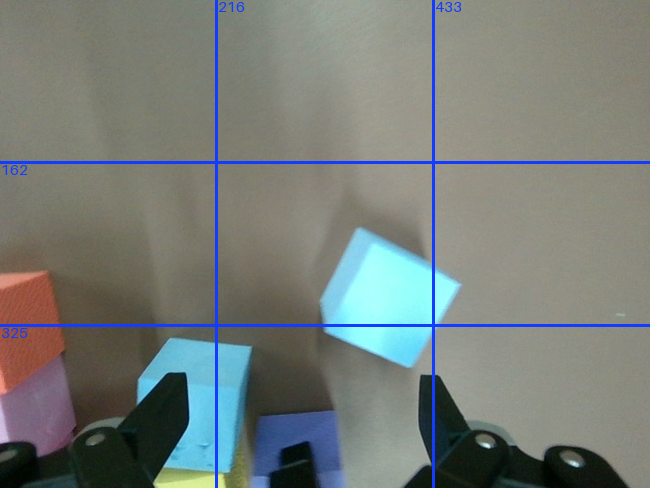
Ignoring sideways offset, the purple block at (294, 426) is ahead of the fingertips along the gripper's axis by 4.8 inches.
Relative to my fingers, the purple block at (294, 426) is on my left.
